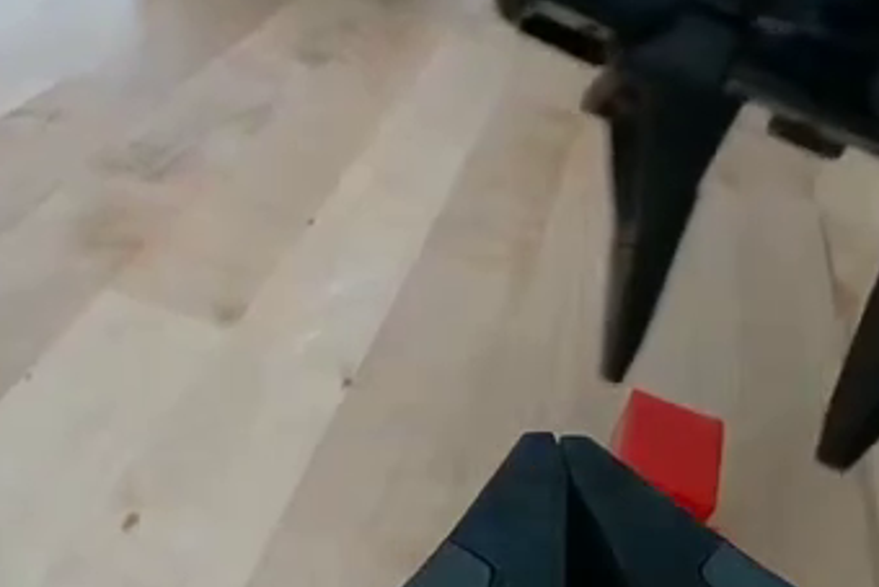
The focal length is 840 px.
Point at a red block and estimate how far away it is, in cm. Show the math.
Pixel: (665, 438)
Edges: (613, 434), (720, 474)
Apparent span = sqrt((720 - 613)^2 + (474 - 434)^2) = 114 px
Real span ≈ 3.4 cm
Depth = focal length * real span / apparent span = 840 * 3.4 / 114 = 25.1 cm
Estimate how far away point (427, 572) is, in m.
0.069
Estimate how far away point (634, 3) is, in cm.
17.7
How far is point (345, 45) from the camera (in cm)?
47.2
